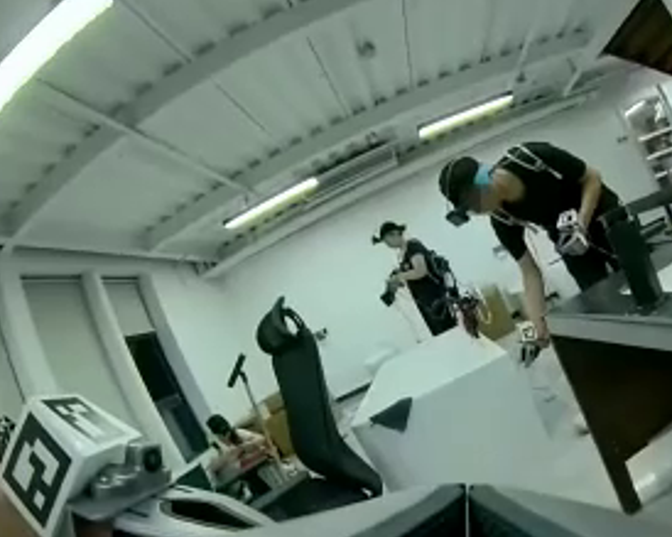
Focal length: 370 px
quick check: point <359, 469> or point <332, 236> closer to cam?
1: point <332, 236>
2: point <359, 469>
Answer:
2
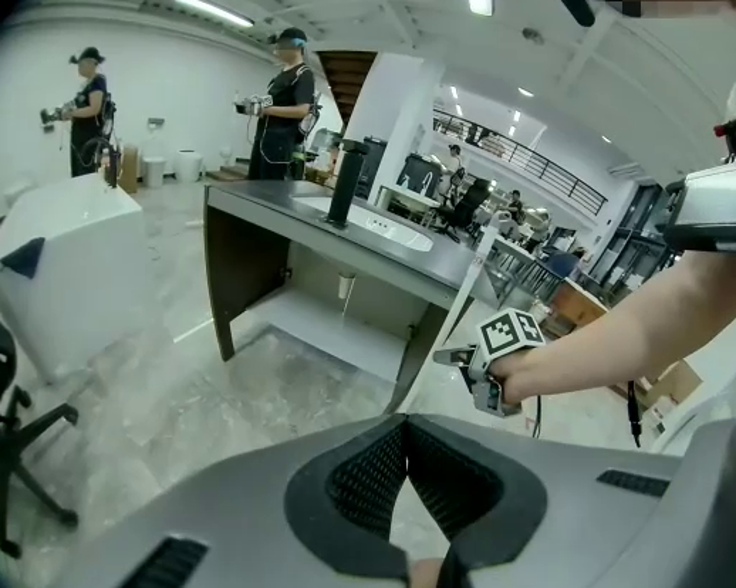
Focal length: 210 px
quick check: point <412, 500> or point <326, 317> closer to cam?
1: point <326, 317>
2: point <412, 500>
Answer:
2
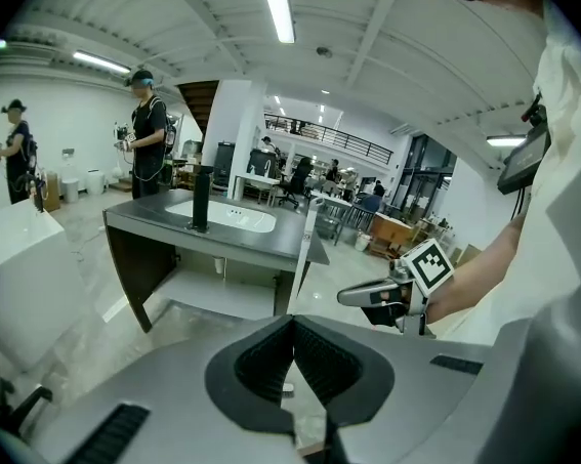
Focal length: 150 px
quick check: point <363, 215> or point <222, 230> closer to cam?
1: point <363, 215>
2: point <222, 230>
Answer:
2
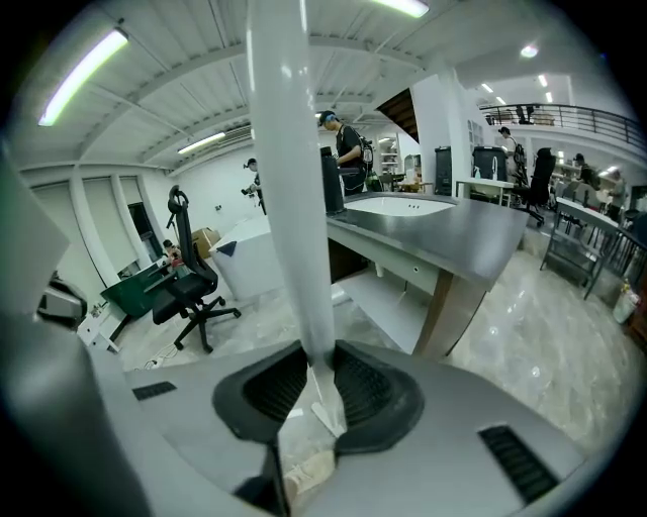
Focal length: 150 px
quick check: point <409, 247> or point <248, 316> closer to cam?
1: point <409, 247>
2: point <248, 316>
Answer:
1
